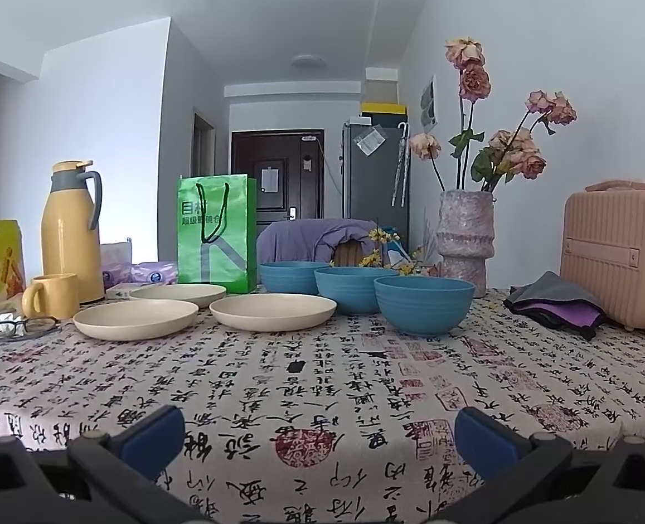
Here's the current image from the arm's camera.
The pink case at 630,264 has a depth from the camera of 55 cm.
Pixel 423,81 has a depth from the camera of 283 cm.
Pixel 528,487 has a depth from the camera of 6 cm.
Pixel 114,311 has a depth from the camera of 63 cm.
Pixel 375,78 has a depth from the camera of 407 cm.
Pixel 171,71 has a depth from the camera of 315 cm.
